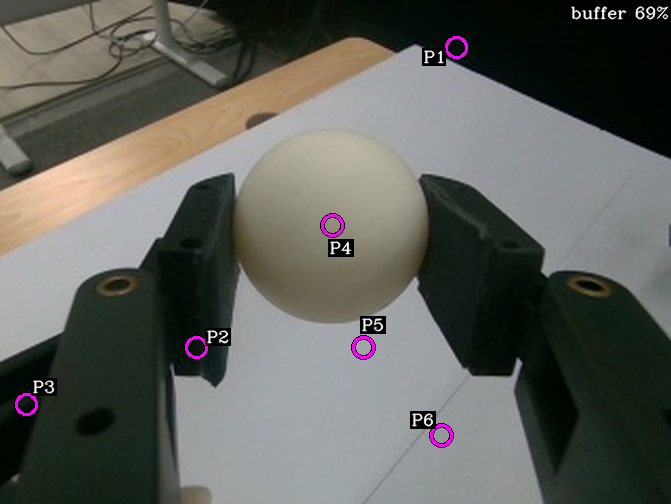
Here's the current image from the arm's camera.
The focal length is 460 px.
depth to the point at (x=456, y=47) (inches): 54
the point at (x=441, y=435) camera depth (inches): 11
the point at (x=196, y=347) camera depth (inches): 3
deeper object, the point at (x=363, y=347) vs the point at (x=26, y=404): point at (x=363, y=347)
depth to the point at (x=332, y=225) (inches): 4
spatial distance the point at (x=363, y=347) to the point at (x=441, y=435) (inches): 3
